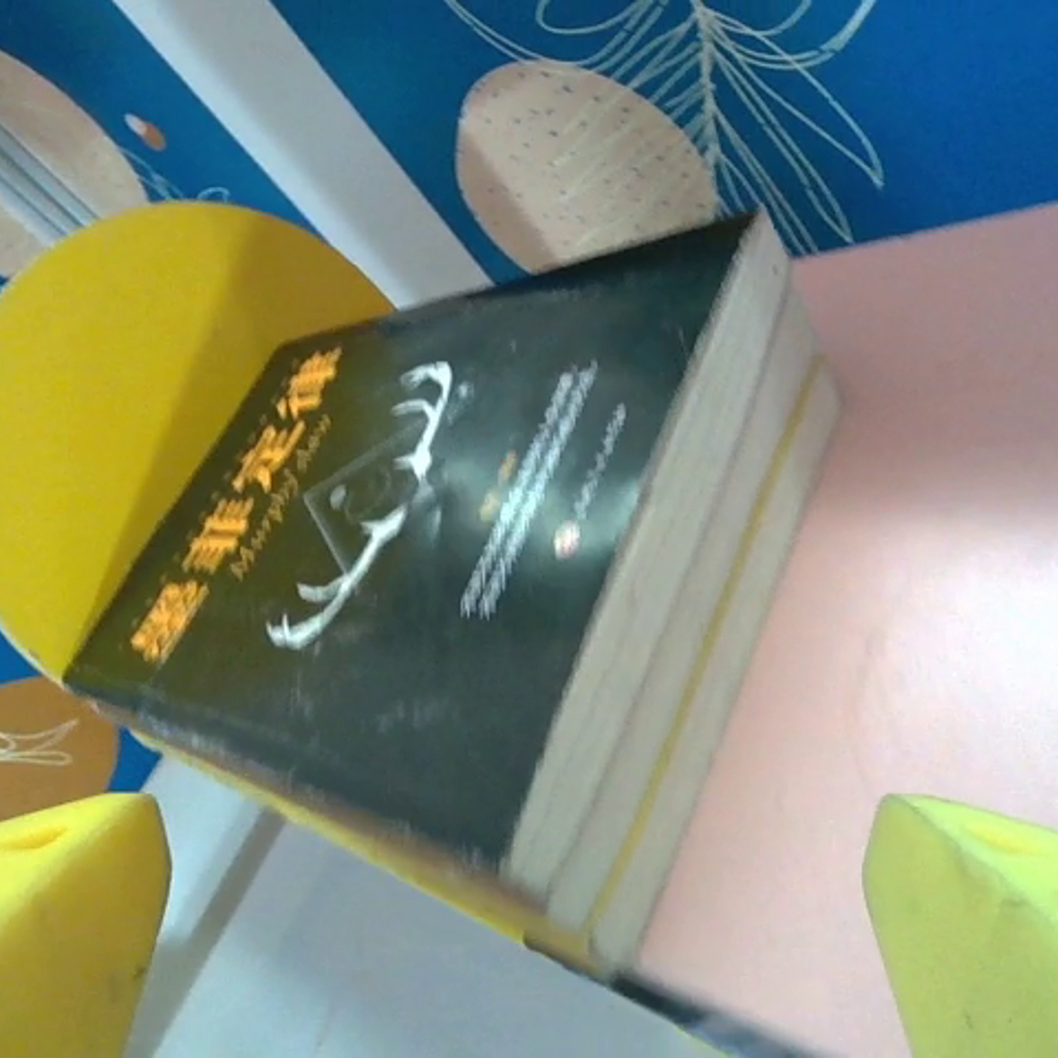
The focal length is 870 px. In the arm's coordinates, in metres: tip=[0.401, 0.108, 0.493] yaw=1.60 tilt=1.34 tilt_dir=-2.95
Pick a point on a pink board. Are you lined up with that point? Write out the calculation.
Pink board: at (995, 508)
Spot straight below the gripper: (777, 1025)
Offset right in the image ≈ 0.063 m
Offset up in the image ≈ 0.079 m
Image right, in the arm's axes = (cos(yaw), sin(yaw)) = (cos(1.60), sin(1.60)) = (-0.029, 1.000)
Image up, in the arm's axes = (-sin(yaw), cos(yaw)) = (-1.000, -0.029)
Move = offset right * image right + offset up * image up = 0.063 * (-0.029, 1.000) + 0.079 * (-1.000, -0.029) = (-0.081, 0.061) m
Target = tip + move = (0.401, 0.108) + (-0.081, 0.061) = (0.320, 0.169) m
Distance to move = sqrt((-0.081)^2 + 0.061^2) = 0.101 m
Lined up (within 0.02 m)? 0.101 >= 0.02, so no
